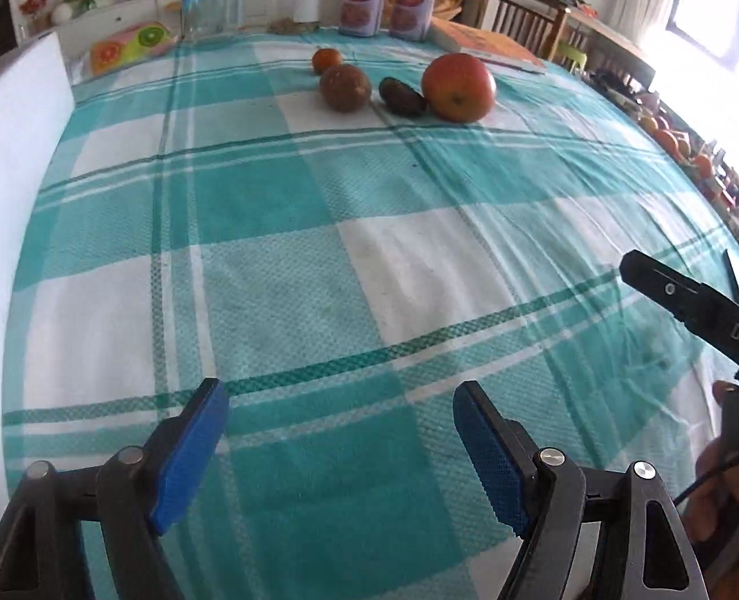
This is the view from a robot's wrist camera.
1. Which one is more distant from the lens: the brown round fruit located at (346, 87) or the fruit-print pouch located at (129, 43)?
fruit-print pouch
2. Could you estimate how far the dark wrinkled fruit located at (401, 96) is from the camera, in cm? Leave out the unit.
26.4
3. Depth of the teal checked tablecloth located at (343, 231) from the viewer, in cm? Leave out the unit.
18.8
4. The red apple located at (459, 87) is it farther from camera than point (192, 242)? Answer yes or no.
yes
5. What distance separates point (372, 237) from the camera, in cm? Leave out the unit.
18.9
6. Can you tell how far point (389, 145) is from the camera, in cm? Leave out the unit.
24.2
